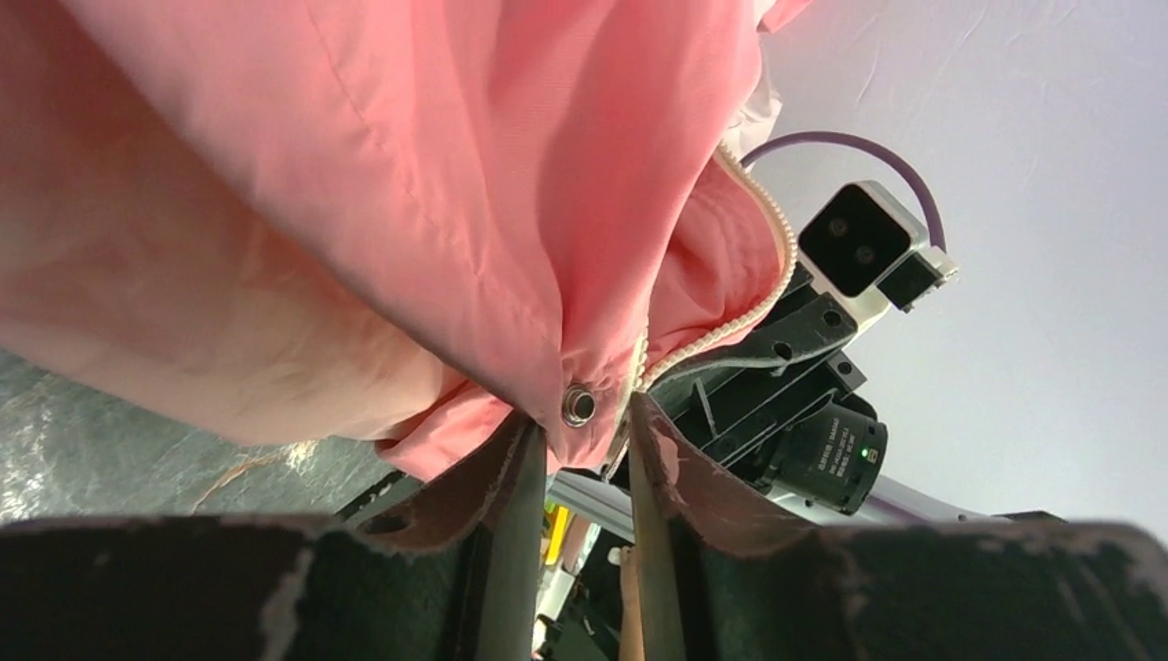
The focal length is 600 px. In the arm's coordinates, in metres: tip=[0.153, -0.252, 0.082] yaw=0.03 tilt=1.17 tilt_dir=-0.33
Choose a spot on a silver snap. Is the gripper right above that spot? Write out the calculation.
Silver snap: pixel (577, 398)
Where the gripper would land: (585, 406)
Gap right in the picture: about -0.002 m
Gap up in the picture: about 0.013 m
Picture right, in the arm's axes = (cos(yaw), sin(yaw)) = (cos(0.03), sin(0.03)) = (1.000, 0.030)
Picture up, in the arm's axes = (-sin(yaw), cos(yaw)) = (-0.030, 1.000)
Move = gap right * picture right + gap up * picture up = -0.002 * (1.000, 0.030) + 0.013 * (-0.030, 1.000) = (-0.002, 0.013) m
New position = tip + move = (0.153, -0.252) + (-0.002, 0.013) = (0.151, -0.239) m
Length of the move = sqrt((-0.002)^2 + 0.013^2) = 0.013 m
Lined up (within 0.02 m)? 0.013 < 0.02, so yes
